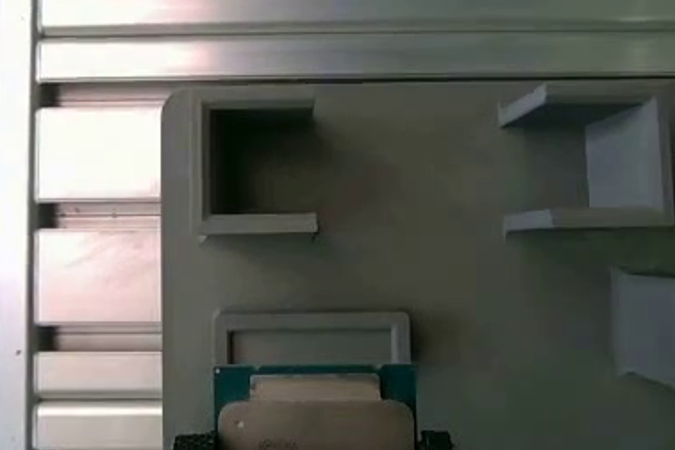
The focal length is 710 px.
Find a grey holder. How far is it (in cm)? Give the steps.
Pixel: (624, 129)
Edge pixels: (582, 84), (589, 227)
Apparent span = sqrt((589 - 582)^2 + (227 - 84)^2) = 143 px
Actual span: about 3.8 cm
Distance from the camera = focal length * actual span / apparent span = 710 * 3.8 / 143 = 18.9 cm
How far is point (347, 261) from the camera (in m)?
0.223
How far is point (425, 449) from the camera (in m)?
0.148
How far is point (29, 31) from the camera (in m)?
0.235
